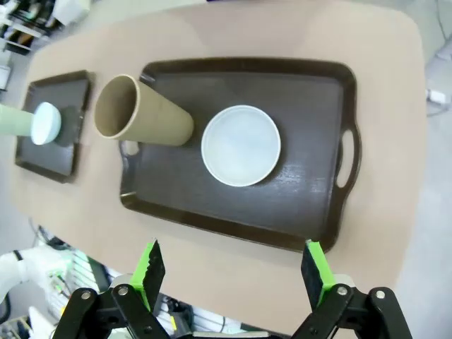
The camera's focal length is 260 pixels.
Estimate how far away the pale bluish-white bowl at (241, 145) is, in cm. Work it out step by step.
True size ≈ 11.6 cm
Opposite edges: (200, 145), (280, 145)
Size in pixels = 280 - 200 = 80 px
Distance = focal length × true size / size in pixels = 260 × 11.6 / 80 = 37.7 cm
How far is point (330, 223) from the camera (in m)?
0.352
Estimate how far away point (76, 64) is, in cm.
57.8
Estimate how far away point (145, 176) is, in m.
0.470
